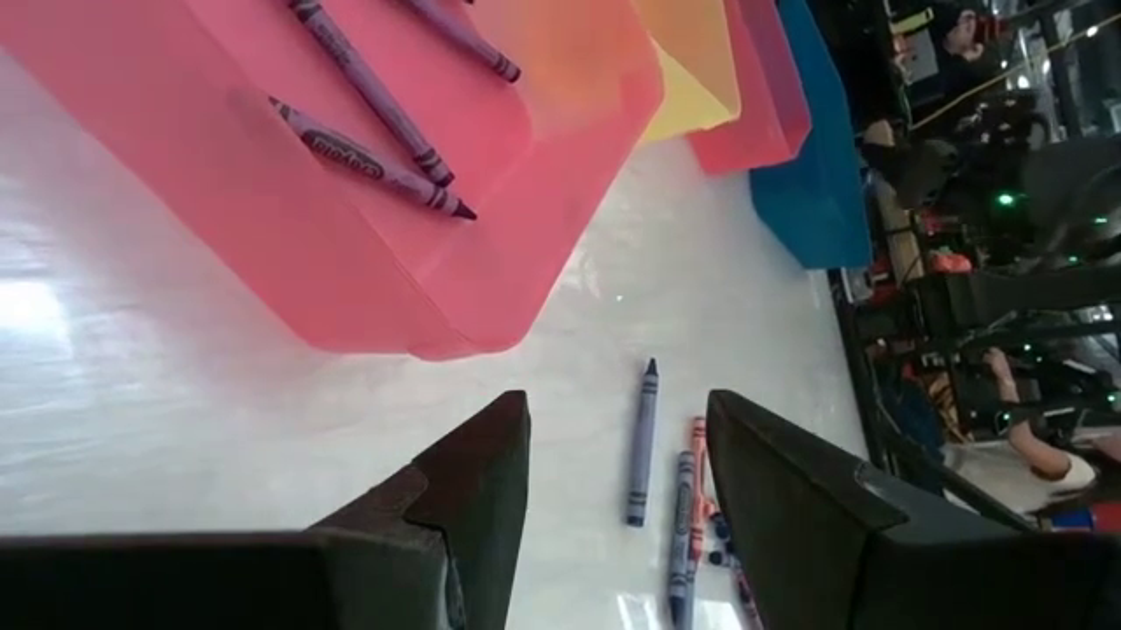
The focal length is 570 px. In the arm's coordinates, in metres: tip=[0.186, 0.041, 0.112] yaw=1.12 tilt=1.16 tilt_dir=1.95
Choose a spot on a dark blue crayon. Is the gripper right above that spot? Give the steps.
Dark blue crayon: at (640, 436)
Spot straight below the gripper: (301, 462)
Offset right in the picture ≈ 0.179 m
Offset up in the picture ≈ 0.036 m
Picture right, in the arm's axes = (cos(yaw), sin(yaw)) = (cos(1.12), sin(1.12)) = (0.436, 0.900)
Picture up, in the arm's axes = (-sin(yaw), cos(yaw)) = (-0.900, 0.436)
Move = offset right * picture right + offset up * picture up = 0.179 * (0.436, 0.900) + 0.036 * (-0.900, 0.436) = (0.046, 0.177) m
Goal = tip + move = (0.186, 0.041) + (0.046, 0.177) = (0.232, 0.218) m
Length of the move = sqrt(0.046^2 + 0.177^2) = 0.183 m
Lined up (within 0.02 m)? 0.183 >= 0.02, so no
